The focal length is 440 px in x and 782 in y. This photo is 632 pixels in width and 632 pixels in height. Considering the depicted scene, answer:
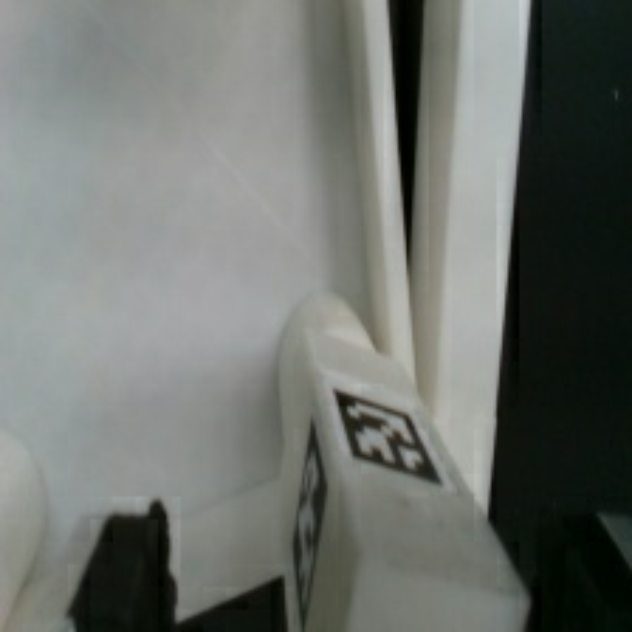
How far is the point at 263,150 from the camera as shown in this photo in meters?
0.148

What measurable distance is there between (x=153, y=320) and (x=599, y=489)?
183mm

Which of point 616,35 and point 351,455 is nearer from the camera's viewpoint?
point 351,455

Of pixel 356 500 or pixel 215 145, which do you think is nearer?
pixel 356 500

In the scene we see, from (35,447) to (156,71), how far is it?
3.27 inches

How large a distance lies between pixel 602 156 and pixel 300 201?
113 mm

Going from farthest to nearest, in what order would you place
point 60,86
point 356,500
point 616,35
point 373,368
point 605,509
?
point 605,509
point 616,35
point 60,86
point 373,368
point 356,500

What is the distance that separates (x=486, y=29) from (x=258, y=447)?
0.107 m

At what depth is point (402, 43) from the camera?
14.9 centimetres

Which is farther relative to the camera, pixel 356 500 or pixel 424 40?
pixel 424 40

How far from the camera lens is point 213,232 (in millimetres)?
149

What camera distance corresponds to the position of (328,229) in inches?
6.09

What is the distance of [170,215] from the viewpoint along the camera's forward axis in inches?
5.78

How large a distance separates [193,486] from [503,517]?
12.4 centimetres

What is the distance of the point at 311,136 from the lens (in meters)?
0.149

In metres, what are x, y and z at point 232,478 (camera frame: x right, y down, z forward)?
(-0.032, 0.035, 0.164)

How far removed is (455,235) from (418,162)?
2.4 cm

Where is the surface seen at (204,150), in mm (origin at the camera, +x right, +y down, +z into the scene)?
(-38, -29, 145)

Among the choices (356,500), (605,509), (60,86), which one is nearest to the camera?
(356,500)

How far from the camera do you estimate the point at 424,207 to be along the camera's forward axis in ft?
0.476

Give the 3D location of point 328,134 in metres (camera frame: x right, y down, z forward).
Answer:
(0.003, -0.034, 0.150)

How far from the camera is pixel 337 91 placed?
14.8 centimetres

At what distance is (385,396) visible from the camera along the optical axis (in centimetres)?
10.7
